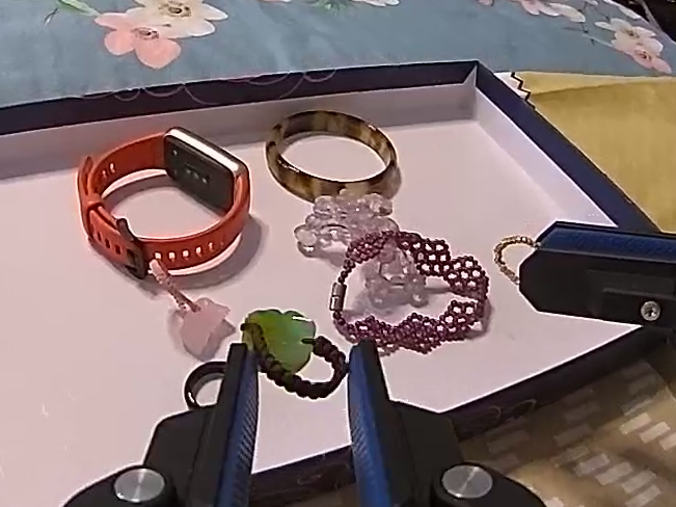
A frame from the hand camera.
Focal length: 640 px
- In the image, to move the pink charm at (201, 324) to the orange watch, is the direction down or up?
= up
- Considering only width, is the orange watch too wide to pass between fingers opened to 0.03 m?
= Yes.
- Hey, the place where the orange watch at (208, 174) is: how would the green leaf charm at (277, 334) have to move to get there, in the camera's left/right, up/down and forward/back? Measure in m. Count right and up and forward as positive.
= [-0.032, 0.038, 0.129]
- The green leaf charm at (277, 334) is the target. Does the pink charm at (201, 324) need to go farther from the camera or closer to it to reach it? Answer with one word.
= closer
